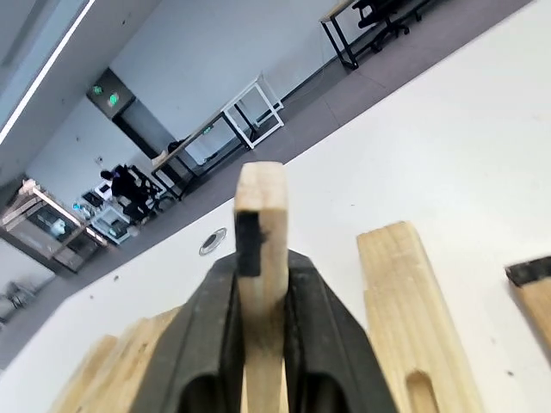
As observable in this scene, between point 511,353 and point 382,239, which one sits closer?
point 511,353

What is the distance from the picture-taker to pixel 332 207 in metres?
0.291

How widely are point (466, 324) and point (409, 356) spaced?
3.8 cm

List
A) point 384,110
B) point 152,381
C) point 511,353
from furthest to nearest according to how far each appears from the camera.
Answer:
point 384,110 → point 511,353 → point 152,381

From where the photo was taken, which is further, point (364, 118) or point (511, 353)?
point (364, 118)

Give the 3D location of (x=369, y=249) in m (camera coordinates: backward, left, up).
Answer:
(-0.194, -0.072, -0.019)

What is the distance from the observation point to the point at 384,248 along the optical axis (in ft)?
0.609

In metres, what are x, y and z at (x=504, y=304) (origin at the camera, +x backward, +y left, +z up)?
(-0.134, -0.120, -0.041)

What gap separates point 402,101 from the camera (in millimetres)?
343

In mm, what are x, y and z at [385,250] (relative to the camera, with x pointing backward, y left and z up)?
(-184, -79, -19)

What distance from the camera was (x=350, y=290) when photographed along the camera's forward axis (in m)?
0.194

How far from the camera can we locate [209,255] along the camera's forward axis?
0.397 meters

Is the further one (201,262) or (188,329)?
(201,262)

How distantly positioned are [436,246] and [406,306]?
0.060m

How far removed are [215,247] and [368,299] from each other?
0.929 feet

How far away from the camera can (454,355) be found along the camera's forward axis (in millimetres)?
119

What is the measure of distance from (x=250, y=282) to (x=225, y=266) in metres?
0.015

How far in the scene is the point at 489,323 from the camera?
0.432 ft

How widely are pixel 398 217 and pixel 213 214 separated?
1.133ft

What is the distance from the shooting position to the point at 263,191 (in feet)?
0.215

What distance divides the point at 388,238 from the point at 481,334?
78mm

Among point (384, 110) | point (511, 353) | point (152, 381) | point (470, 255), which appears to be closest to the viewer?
point (152, 381)

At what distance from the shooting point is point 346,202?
281 mm
